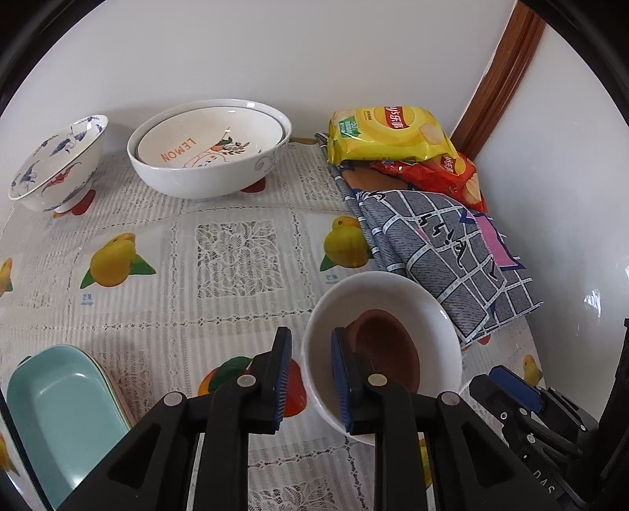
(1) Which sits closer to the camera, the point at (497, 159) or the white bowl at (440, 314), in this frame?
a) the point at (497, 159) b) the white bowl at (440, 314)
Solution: b)
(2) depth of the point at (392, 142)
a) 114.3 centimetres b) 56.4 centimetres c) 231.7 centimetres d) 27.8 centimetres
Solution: d)
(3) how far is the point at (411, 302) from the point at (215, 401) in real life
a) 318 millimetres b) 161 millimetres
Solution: b)
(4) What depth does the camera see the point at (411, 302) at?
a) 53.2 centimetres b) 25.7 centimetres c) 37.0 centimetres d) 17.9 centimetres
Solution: d)
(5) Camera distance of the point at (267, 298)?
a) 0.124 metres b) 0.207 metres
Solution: b)
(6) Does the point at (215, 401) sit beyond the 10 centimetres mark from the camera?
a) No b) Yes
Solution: a)
